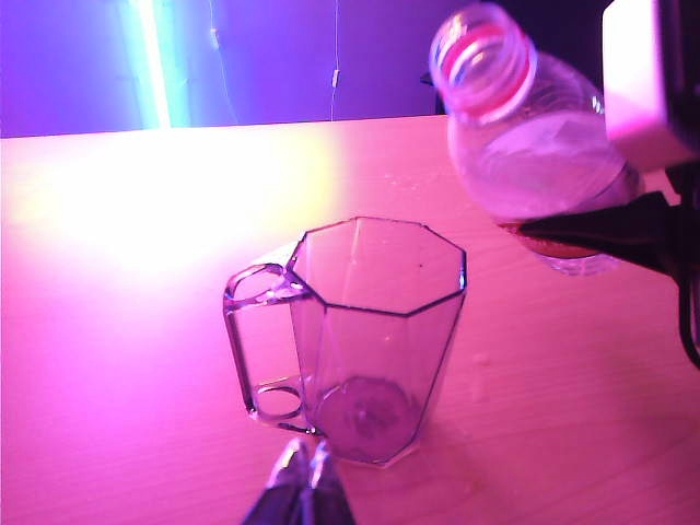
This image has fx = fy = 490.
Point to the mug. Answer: <377, 327>
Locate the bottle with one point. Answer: <525, 143>
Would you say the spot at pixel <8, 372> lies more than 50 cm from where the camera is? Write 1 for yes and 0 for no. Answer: 0
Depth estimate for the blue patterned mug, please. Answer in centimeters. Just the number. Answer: not in the image
